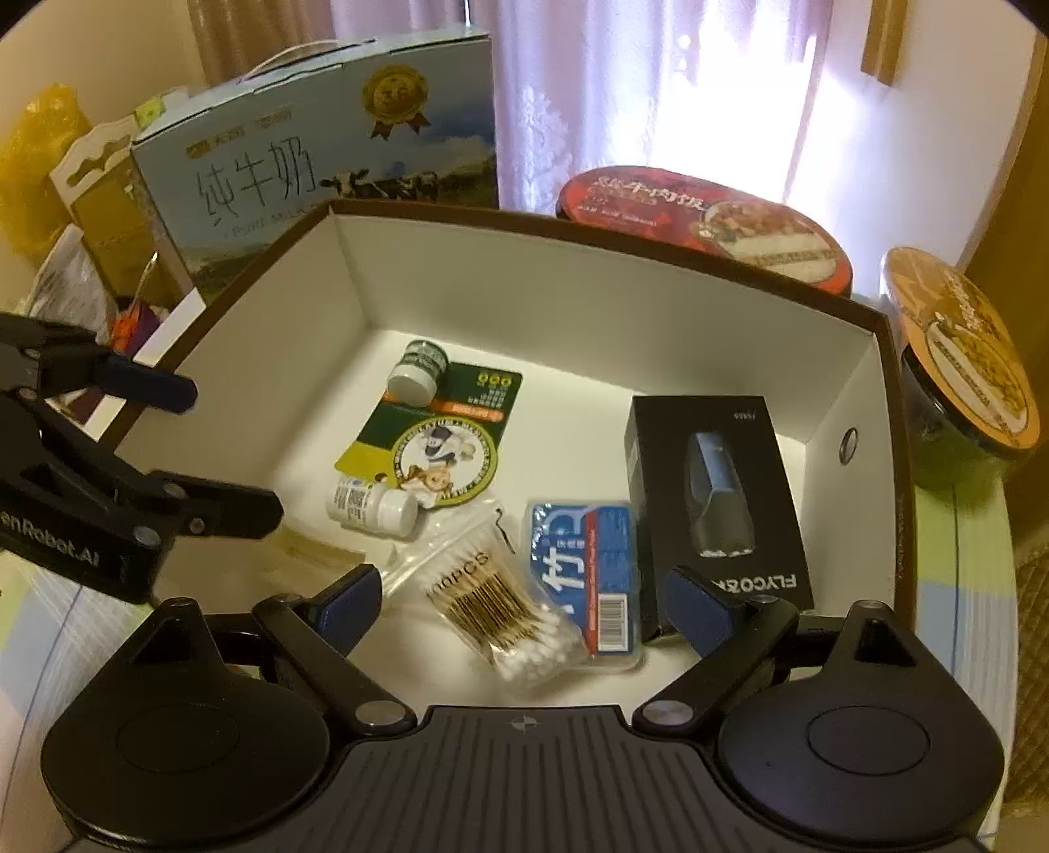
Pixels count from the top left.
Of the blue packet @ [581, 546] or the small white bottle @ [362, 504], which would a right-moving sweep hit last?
the blue packet
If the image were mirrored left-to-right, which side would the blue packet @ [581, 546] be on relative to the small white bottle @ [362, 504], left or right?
left
